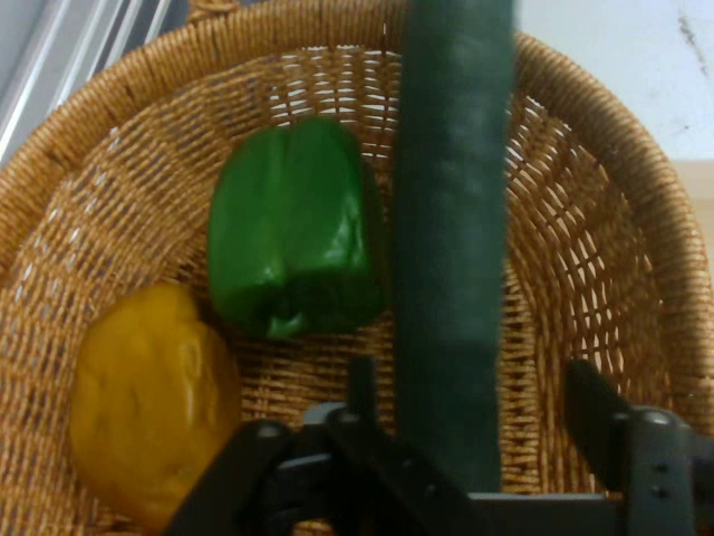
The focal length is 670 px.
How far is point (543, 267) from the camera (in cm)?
27.4
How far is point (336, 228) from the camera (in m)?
0.234
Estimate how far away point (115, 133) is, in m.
0.281
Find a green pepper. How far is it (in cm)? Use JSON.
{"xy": [297, 230], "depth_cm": 23.6}
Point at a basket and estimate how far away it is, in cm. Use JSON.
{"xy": [580, 223], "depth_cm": 25.6}
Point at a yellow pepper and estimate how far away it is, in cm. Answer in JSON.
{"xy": [150, 395], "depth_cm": 23.4}
